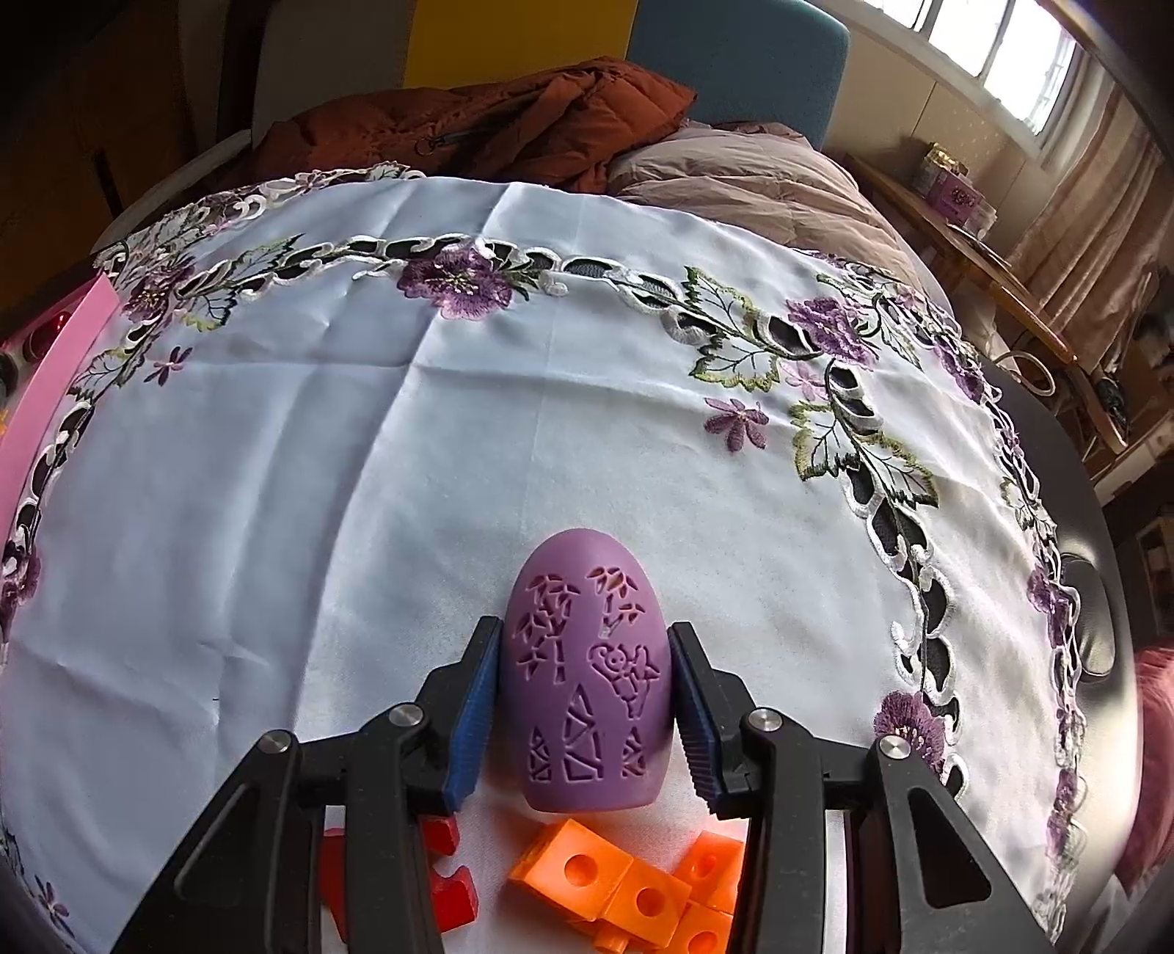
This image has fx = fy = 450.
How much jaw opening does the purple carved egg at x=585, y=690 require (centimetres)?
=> 3.9 cm.
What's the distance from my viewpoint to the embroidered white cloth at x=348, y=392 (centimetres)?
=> 14.8 cm.
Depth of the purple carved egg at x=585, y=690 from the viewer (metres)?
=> 0.091 m.
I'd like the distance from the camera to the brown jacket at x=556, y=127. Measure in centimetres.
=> 35.9 cm.
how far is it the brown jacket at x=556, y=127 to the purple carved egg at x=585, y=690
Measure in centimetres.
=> 53.5 cm.
